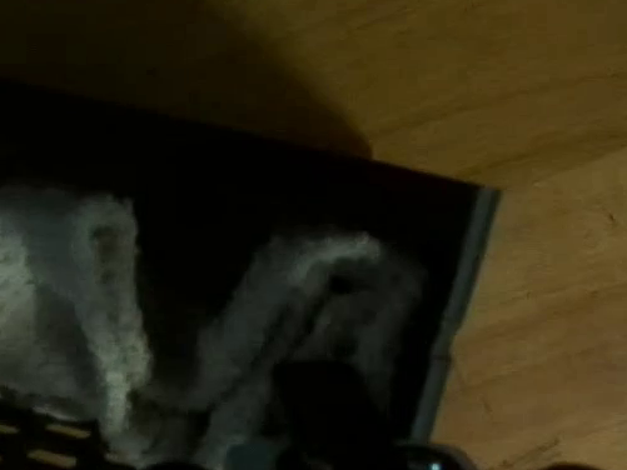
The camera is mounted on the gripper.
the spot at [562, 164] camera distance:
11.5 inches
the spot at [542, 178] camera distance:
11.5 inches
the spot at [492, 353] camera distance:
11.8 inches
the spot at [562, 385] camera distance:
11.9 inches
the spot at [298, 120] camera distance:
11.2 inches
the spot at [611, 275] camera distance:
11.8 inches
